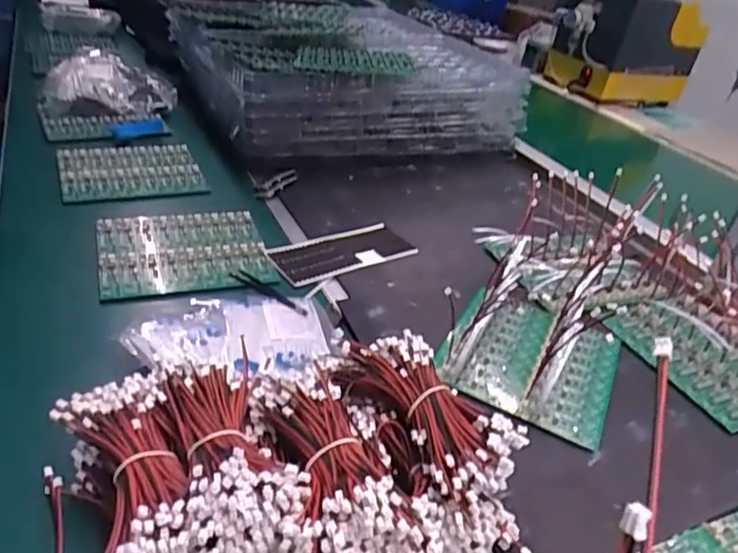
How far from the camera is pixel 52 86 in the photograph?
101.2cm

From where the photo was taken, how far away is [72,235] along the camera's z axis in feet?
2.33

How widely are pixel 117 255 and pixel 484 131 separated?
692mm

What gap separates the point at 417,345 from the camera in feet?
1.66

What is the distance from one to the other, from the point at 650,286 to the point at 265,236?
51.7cm

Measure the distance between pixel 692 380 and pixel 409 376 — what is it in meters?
0.35

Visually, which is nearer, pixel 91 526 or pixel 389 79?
pixel 91 526

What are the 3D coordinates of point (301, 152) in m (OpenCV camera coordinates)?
(-0.109, -0.201, 0.955)

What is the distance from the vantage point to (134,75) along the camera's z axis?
43.81 inches

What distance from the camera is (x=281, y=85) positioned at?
34.53 inches

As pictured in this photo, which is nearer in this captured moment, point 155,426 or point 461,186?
point 155,426

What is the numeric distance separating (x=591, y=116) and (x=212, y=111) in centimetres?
95.7

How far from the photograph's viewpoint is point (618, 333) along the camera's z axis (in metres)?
0.70

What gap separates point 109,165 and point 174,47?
496 mm

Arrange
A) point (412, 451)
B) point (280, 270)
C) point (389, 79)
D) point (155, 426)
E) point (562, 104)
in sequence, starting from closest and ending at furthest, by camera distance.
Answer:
point (155, 426)
point (412, 451)
point (280, 270)
point (389, 79)
point (562, 104)

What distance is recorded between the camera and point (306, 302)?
26.22 inches

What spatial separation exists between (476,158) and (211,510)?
880mm

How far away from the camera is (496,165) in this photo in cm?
108.1

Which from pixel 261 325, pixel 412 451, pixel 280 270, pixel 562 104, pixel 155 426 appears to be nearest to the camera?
pixel 155 426

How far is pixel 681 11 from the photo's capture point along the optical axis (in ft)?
4.72

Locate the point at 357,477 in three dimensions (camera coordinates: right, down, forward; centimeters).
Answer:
(-0.8, 12.8, 37.4)

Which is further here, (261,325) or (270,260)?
(270,260)

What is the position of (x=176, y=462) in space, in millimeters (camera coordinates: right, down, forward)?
(-132, 127, 403)
